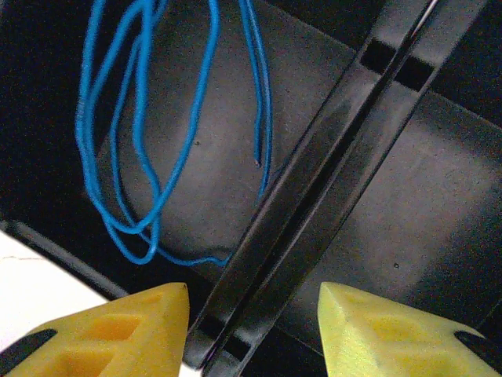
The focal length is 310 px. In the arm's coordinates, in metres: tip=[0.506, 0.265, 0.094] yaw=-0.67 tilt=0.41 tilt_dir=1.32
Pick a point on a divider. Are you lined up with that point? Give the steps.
Divider: pixel (314, 173)
Going straight down, the gripper lands at: (253, 298)
Offset right in the image ~ 0.017 m
Offset up in the image ~ 0.039 m
Image right, in the arm's axes = (cos(yaw), sin(yaw)) = (cos(-0.67), sin(-0.67)) = (0.784, -0.621)
Image up, in the arm's axes = (-sin(yaw), cos(yaw)) = (0.621, 0.784)
Move = offset right * image right + offset up * image up = 0.017 * (0.784, -0.621) + 0.039 * (0.621, 0.784) = (0.038, 0.020) m
Goal = tip + move = (0.506, 0.265) + (0.038, 0.020) = (0.544, 0.285) m
Distance to move = sqrt(0.038**2 + 0.020**2) = 0.043 m
Lined up (within 0.02 m)? 0.043 >= 0.02, so no
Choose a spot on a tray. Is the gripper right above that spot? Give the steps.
Tray: pixel (408, 196)
Going straight down, the gripper lands at: (253, 298)
Offset right in the image ~ 0.065 m
Offset up in the image ~ 0.025 m
Image right, in the arm's axes = (cos(yaw), sin(yaw)) = (cos(-0.67), sin(-0.67)) = (0.784, -0.621)
Image up, in the arm's axes = (-sin(yaw), cos(yaw)) = (0.621, 0.784)
Move = offset right * image right + offset up * image up = 0.065 * (0.784, -0.621) + 0.025 * (0.621, 0.784) = (0.066, -0.021) m
Goal = tip + move = (0.506, 0.265) + (0.066, -0.021) = (0.572, 0.244) m
Distance to move = sqrt(0.066**2 + (-0.021)**2) = 0.069 m
Lined up (within 0.02 m)? 0.069 >= 0.02, so no
